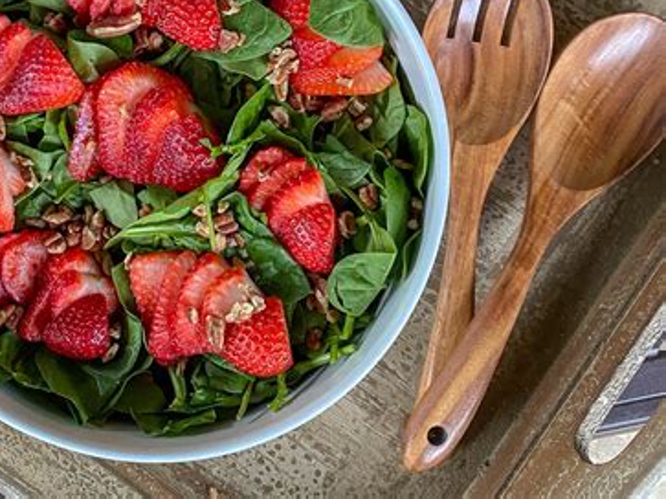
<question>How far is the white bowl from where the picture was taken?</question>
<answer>Its depth is about 1022 millimetres.</answer>
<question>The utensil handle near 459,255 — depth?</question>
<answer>Looks like 1093 millimetres.</answer>
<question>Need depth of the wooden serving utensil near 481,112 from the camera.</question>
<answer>1095 millimetres from the camera.</answer>
